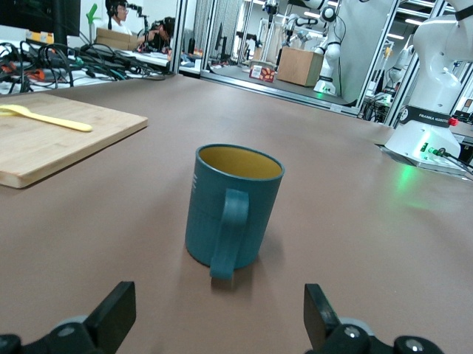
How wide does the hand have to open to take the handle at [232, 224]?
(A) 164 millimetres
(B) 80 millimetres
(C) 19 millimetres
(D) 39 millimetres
(C) 19 millimetres
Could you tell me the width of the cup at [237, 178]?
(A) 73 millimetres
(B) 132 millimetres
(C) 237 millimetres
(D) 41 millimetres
(A) 73 millimetres
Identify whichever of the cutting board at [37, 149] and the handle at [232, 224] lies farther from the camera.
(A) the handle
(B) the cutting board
(B) the cutting board
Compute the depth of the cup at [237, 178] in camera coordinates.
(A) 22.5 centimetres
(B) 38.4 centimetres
(A) 22.5 centimetres
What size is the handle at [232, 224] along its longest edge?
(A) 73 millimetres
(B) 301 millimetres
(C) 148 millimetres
(A) 73 millimetres
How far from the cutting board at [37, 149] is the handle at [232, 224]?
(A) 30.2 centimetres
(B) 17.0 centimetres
(A) 30.2 centimetres
